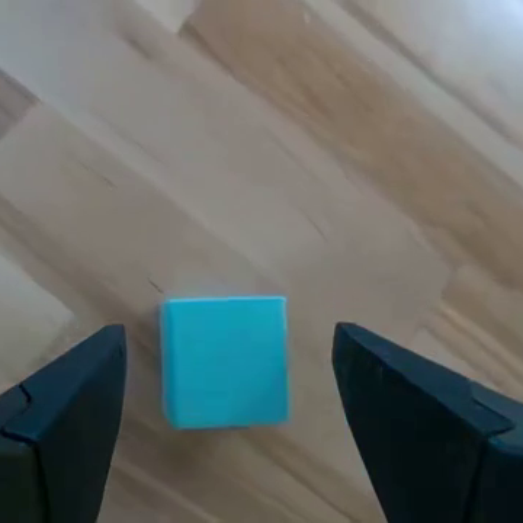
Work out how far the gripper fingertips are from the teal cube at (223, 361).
0.008 m
